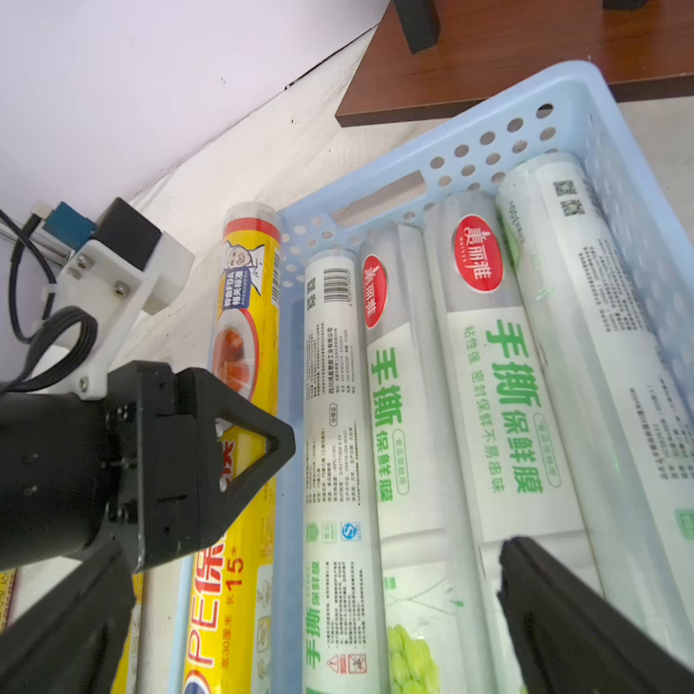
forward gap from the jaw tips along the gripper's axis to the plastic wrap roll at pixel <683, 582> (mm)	26
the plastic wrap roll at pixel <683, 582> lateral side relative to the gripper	right
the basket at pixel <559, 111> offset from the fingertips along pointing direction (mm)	183
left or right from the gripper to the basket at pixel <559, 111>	right
